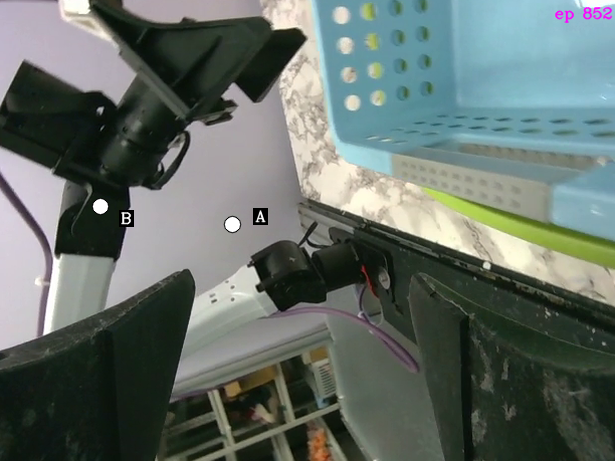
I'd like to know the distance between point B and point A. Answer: about 44.8 centimetres
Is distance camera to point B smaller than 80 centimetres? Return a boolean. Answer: true
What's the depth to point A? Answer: about 80.6 centimetres
